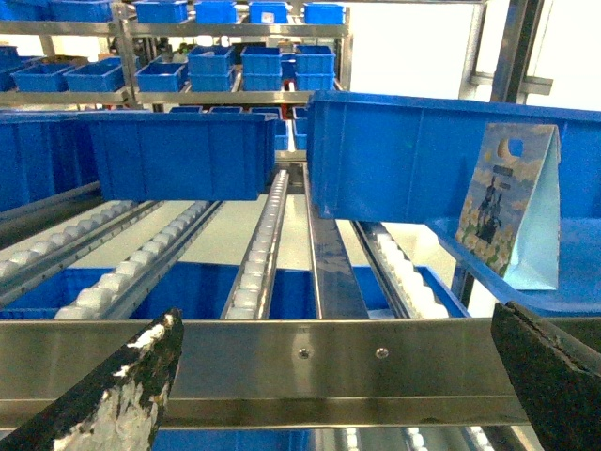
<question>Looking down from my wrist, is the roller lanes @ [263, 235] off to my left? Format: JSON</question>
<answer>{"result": true}</answer>
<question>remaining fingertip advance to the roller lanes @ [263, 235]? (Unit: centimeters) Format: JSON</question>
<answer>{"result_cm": 38.9}</answer>
